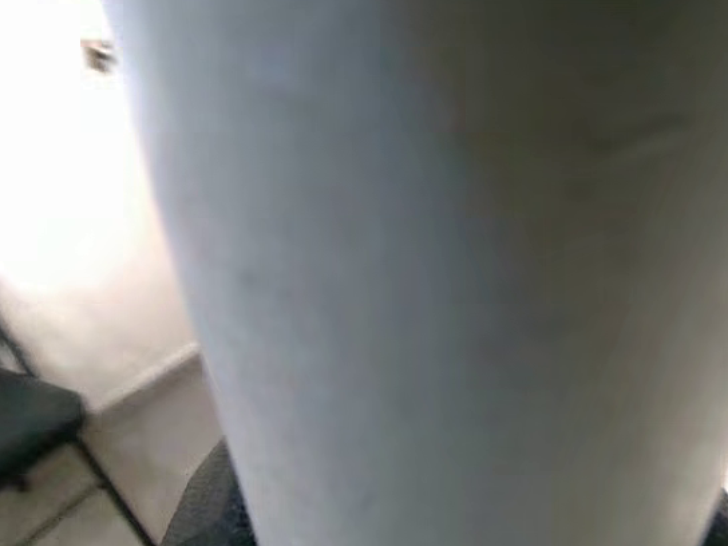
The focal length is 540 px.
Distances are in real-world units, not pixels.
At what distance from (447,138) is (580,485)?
1.40 inches

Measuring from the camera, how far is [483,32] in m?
0.037

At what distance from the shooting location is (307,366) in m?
0.051

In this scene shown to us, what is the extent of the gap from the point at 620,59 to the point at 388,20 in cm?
1.6

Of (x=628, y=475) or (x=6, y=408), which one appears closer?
(x=628, y=475)

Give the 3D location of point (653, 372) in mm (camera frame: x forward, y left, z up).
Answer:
(47, -26, -9)

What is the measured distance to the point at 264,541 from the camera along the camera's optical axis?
67 mm

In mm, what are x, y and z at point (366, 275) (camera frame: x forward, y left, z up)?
(45, 0, 0)

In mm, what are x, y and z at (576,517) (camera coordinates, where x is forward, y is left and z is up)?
(54, -21, -25)

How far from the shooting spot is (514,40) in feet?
0.122

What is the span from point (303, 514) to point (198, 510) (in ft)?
0.059

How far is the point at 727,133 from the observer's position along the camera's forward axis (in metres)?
0.040

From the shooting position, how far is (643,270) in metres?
0.043

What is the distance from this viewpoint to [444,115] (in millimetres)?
39

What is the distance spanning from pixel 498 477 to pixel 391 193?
2.9 centimetres

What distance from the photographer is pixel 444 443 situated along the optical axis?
49 mm

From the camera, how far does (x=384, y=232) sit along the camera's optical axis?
4.3cm

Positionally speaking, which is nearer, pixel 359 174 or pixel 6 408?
pixel 359 174
